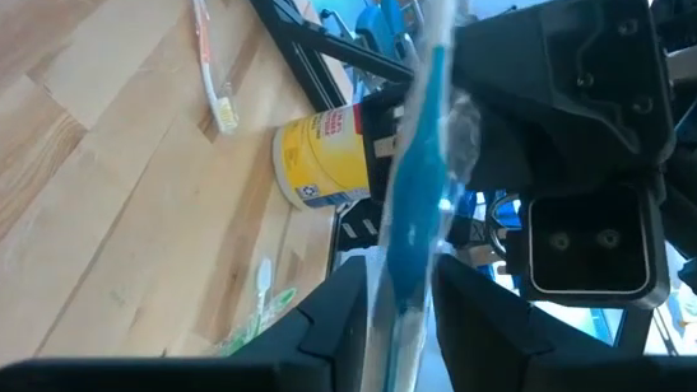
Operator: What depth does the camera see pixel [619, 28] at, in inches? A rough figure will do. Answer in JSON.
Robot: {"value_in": 5}
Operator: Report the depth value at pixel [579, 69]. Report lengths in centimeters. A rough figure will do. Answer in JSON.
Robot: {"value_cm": 13}
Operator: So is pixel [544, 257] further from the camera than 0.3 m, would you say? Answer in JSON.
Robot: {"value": false}
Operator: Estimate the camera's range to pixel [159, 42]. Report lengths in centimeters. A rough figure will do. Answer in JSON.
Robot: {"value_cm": 34}
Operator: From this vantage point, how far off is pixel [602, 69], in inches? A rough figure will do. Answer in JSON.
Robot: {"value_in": 5}
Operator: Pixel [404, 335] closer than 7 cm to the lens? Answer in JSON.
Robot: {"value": false}
